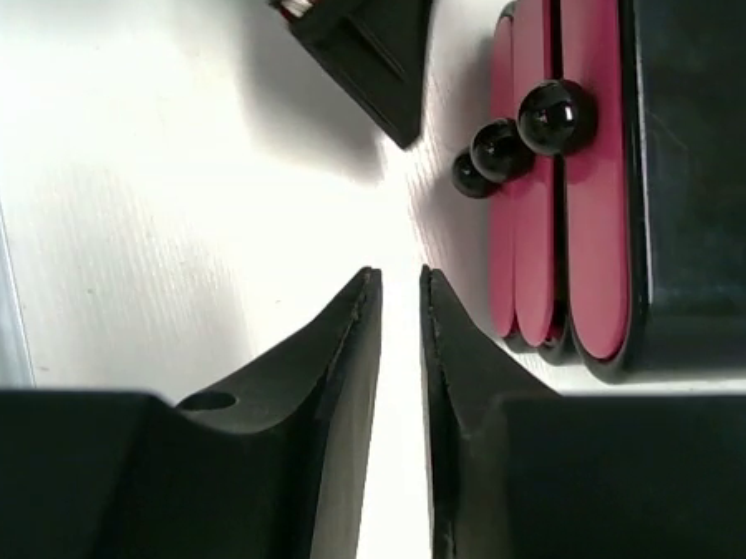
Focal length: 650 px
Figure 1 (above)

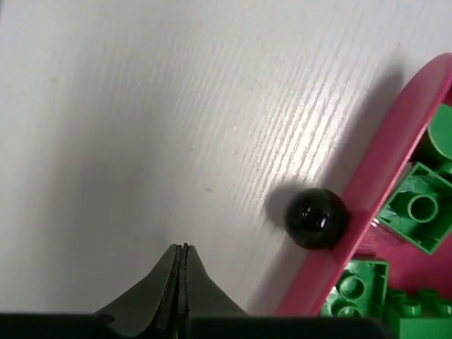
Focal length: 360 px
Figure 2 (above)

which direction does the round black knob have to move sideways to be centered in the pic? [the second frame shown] Left
